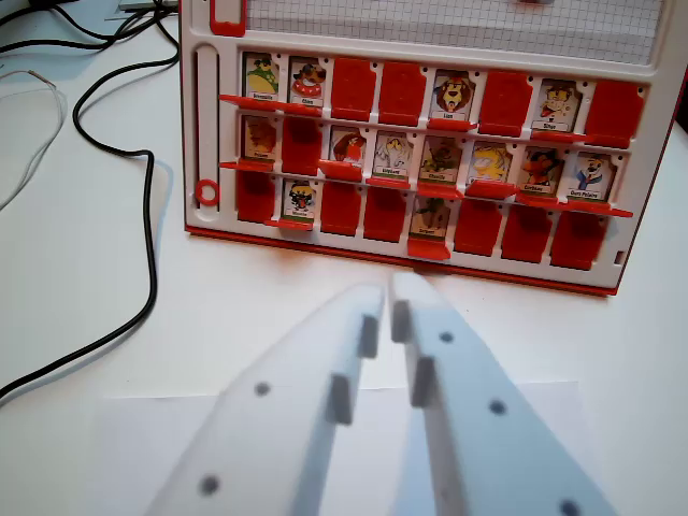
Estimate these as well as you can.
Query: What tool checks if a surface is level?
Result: A spirit level
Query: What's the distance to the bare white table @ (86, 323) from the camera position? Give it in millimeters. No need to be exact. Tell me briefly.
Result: That's 256 mm.
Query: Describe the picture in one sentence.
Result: A gripper points at a board game with flip-up animal cards on a white table, with a cable and a sheet of paper nearby.
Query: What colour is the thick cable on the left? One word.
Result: Black
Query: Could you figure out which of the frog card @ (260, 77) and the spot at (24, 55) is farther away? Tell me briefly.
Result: The spot at (24, 55) sits farther back.
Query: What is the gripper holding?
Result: The gripper is not holding anything.
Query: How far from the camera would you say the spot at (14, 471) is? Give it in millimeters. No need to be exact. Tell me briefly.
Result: 209 mm, roughly.
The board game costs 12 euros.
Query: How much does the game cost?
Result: 12 euros
